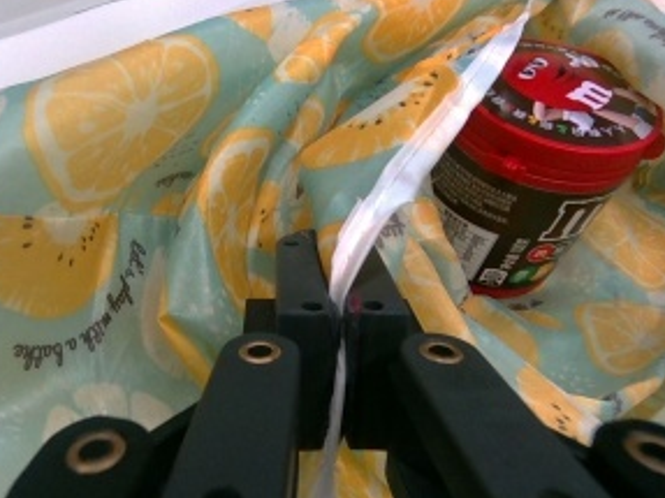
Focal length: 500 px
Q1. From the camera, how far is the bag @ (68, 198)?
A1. Approx. 9.8 centimetres.

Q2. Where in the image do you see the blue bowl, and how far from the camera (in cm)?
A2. I don't see any blue bowl in this image.

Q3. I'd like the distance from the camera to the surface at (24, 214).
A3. Approx. 9.2 centimetres.

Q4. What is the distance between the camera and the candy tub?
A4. Approx. 15.8 centimetres.

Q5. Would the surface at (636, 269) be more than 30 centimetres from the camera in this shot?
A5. No.

